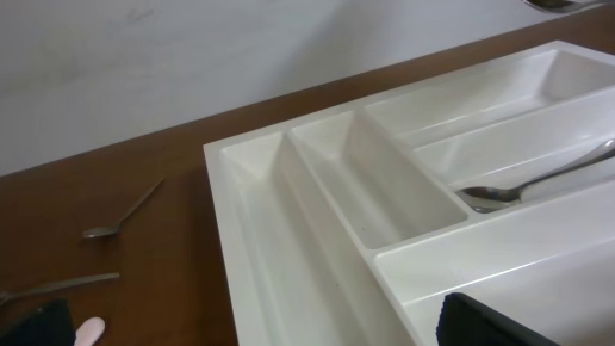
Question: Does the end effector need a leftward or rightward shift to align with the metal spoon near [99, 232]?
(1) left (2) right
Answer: 1

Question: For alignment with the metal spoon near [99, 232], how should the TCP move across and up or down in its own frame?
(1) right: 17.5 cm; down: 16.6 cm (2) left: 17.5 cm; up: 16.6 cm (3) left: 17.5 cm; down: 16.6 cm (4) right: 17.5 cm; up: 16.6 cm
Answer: 3

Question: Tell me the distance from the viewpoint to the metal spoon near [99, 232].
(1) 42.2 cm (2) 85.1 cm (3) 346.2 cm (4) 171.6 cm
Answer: 1

